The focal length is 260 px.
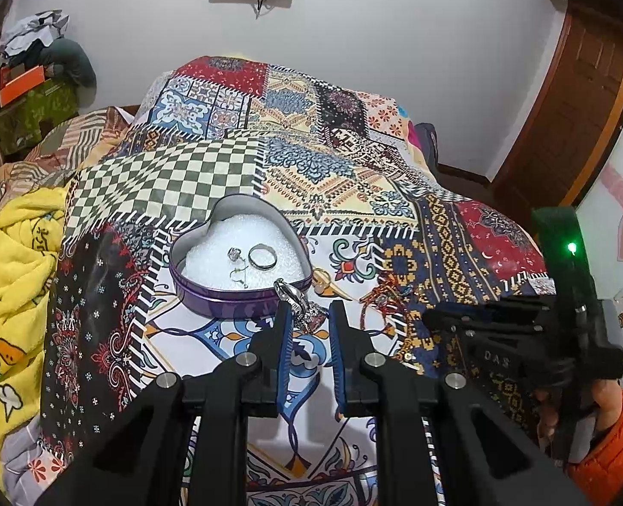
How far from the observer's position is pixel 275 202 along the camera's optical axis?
253 mm

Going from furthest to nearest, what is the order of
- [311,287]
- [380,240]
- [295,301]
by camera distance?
[380,240] > [311,287] > [295,301]

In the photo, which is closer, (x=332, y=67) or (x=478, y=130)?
(x=332, y=67)

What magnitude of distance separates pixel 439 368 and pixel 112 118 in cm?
105.9

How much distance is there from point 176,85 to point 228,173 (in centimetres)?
40.4

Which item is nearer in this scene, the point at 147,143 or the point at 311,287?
the point at 311,287

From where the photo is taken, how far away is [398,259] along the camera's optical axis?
0.836 feet

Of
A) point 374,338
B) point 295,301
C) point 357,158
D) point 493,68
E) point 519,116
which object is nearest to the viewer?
point 295,301

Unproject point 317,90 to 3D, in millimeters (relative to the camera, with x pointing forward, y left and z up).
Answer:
(630, -15, 448)

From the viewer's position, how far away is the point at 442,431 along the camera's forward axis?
0.06 m

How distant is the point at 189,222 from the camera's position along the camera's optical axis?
222 mm

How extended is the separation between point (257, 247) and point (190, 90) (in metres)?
0.50

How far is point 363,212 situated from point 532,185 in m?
2.06

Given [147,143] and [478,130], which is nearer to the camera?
[147,143]

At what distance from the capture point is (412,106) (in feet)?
4.56

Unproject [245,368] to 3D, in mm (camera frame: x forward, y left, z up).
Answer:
(74, 20, -36)

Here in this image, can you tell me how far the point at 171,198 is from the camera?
0.724 ft

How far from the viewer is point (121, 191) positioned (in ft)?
0.73

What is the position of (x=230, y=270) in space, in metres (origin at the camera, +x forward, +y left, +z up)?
(0.178, 0.057, -0.013)

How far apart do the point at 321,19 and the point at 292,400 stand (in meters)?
1.50

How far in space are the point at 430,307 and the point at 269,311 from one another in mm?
156

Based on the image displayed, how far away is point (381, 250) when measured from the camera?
9.89 inches

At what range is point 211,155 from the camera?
25.6 centimetres
